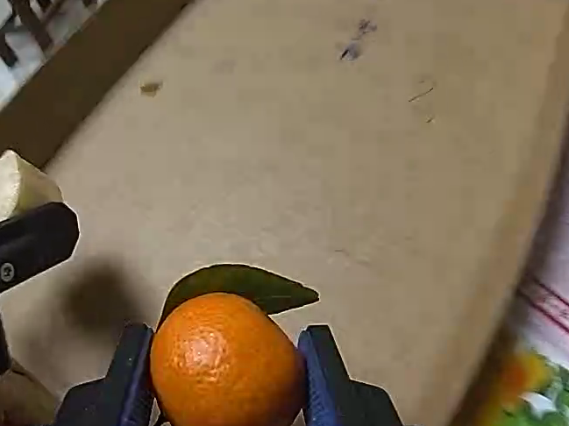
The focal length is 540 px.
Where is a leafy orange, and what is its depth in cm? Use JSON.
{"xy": [224, 373], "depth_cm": 9.9}
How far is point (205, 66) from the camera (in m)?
0.254
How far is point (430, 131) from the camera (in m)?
0.201
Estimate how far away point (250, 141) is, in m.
0.221
